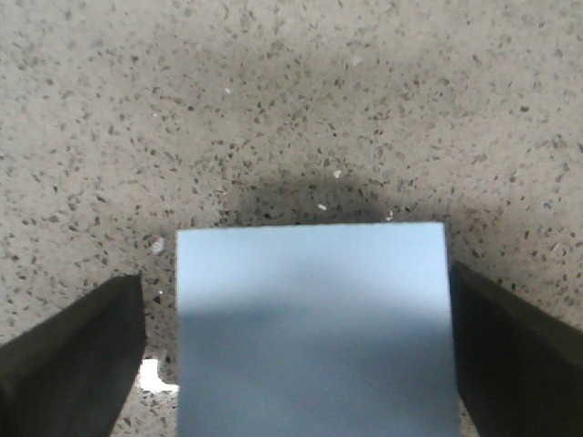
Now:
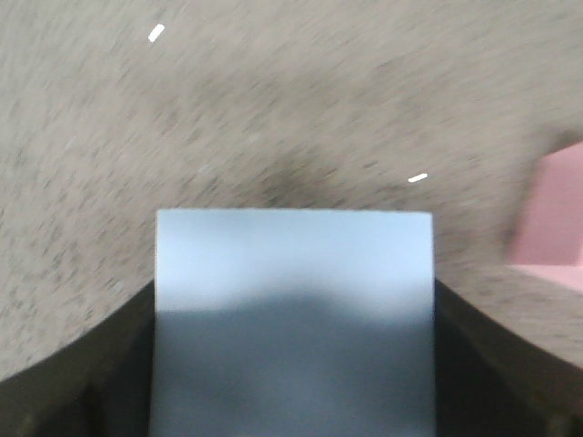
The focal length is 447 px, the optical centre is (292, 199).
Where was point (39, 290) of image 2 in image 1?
[43, 242]
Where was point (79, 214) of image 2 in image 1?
[108, 140]
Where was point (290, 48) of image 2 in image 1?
out of view
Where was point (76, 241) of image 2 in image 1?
[100, 178]
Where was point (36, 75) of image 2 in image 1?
out of view
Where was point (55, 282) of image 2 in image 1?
[66, 232]
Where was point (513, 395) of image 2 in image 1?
on the gripper
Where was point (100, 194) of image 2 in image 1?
[140, 115]
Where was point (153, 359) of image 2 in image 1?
on the gripper
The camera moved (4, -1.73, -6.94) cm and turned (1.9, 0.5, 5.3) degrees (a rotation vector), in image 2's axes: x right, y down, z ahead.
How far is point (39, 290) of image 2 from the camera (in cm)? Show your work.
In image 1: (43, 242)
Lens distortion: small
Corrected for the turn = (43, 242) rotated by (-1.9, -0.5, -5.3) degrees = (42, 281)
Shift in y = 281 − 290 = -9 px, too small to triangulate
Depth by eye ≈ 22.7 cm
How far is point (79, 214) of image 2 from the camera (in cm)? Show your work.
In image 1: (108, 140)
Lens distortion: small
Corrected for the turn = (108, 140) rotated by (-1.9, -0.5, -5.3) degrees = (100, 172)
Shift in y = 172 − 214 = -42 px
Pixels from centre = 172 − 199 = -27 px
Depth = (focal length × move down − pixels from centre × move ahead) ÷ shift = (447 × (-1.73) − (-27) × (-6.94)) ÷ (-42) = (-773.31 − 187.38) ÷ (-42) = -960.69 ÷ (-42) = 22.9 cm
